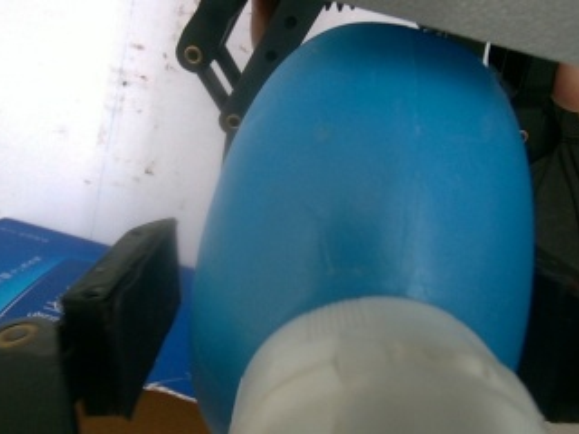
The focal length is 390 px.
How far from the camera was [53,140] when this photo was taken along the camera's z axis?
33.7 cm

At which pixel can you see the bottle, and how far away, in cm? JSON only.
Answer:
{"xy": [364, 208], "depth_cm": 6.0}

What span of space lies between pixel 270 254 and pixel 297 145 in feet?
0.061

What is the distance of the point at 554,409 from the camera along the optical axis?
6.7 centimetres

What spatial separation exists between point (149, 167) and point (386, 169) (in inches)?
12.53

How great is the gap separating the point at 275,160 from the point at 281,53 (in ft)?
0.178

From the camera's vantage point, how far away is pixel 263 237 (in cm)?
6.5

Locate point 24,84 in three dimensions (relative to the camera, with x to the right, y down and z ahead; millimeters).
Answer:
(-226, -113, 325)

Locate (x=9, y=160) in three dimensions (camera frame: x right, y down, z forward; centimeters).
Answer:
(-25.1, -5.1, 34.2)

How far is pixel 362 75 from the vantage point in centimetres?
6.5

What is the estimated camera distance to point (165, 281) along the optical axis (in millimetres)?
91

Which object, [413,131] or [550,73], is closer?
[413,131]

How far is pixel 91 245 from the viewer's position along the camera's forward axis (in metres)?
0.353

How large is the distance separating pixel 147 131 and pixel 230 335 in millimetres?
305

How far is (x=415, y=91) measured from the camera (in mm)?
64

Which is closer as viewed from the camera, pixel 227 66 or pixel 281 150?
pixel 281 150

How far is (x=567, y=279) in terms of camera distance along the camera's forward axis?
0.070 metres

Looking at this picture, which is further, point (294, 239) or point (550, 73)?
point (550, 73)
